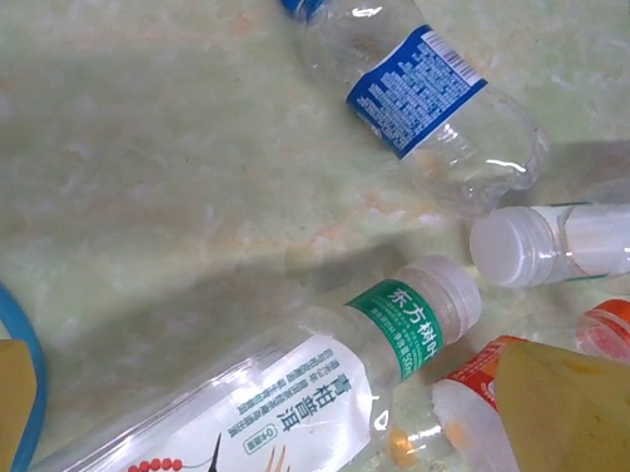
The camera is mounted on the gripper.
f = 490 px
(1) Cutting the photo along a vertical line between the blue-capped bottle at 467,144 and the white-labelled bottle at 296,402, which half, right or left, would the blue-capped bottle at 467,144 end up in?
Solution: Right
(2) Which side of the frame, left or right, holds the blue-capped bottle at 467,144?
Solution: Right
